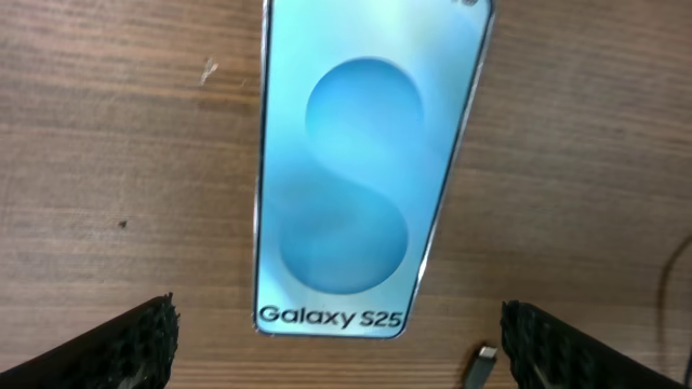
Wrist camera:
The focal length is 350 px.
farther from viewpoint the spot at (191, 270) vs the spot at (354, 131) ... spot at (191, 270)
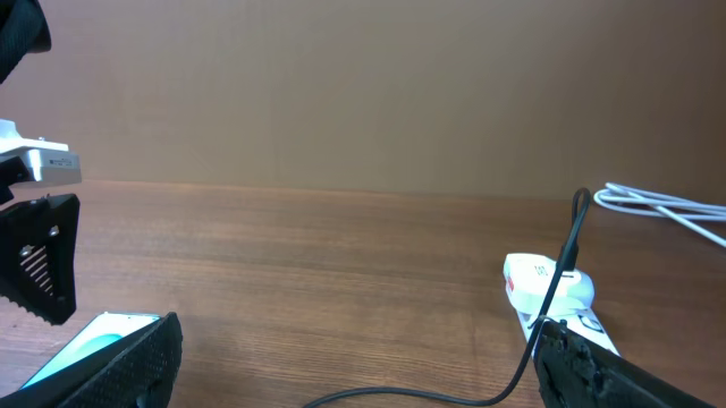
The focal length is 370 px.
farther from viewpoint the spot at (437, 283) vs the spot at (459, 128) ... spot at (459, 128)
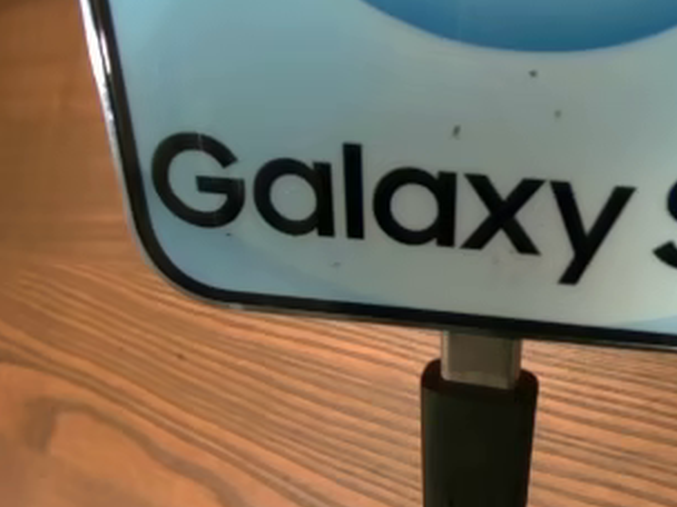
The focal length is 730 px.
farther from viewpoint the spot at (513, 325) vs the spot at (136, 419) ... spot at (136, 419)
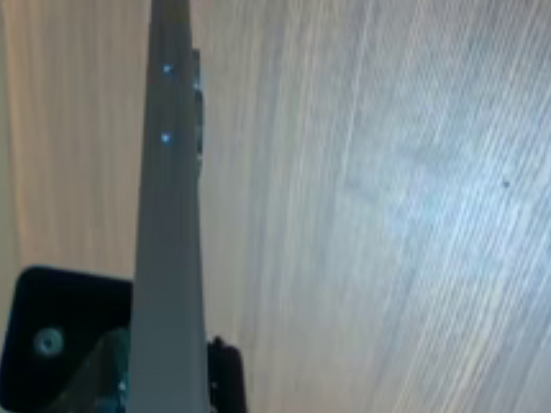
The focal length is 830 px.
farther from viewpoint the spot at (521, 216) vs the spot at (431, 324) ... spot at (431, 324)
